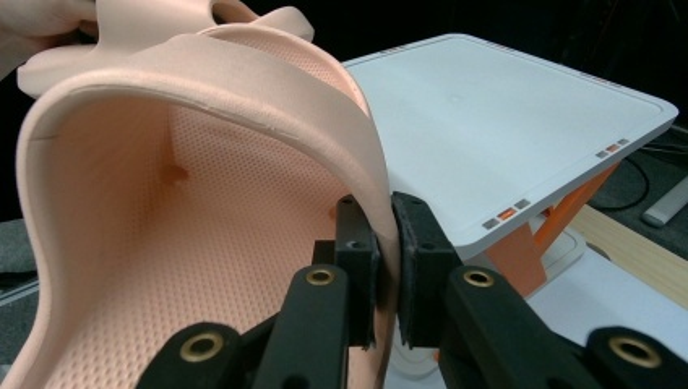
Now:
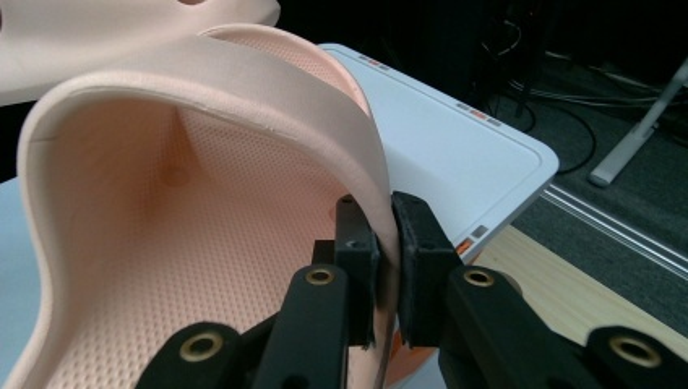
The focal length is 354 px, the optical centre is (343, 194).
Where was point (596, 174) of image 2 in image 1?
[650, 213]
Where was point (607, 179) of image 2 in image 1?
[662, 219]
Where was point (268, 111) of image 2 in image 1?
moved
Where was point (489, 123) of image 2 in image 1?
[610, 86]
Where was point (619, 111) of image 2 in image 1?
[673, 157]
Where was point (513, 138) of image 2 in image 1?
[634, 95]
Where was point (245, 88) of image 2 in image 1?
moved
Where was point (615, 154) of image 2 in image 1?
[671, 197]
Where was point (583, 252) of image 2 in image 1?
hidden
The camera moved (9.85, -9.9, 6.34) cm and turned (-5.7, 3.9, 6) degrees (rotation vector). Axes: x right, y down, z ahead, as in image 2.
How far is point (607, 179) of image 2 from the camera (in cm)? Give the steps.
Same point in image 1: (662, 219)
Lens distortion: small
With the camera's turn undone = (662, 219) rotated by (5.7, -3.9, -6) degrees = (621, 153)
Disparity in y = 153 - 179 = -26 px
Pixels from centre = 153 - 194 = -41 px
Depth = (focal length * move down - pixels from centre * move ahead) / disparity = (354 * (-9.9) - (-41) * 6.34) / (-26) = (-3504.6 - (-259.94)) / (-26) = -3244.66 / (-26) = 124.8 cm
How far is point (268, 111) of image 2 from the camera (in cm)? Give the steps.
Same point in image 1: it moved, so can't triangulate
Depth by eye ≈ 7.6 cm
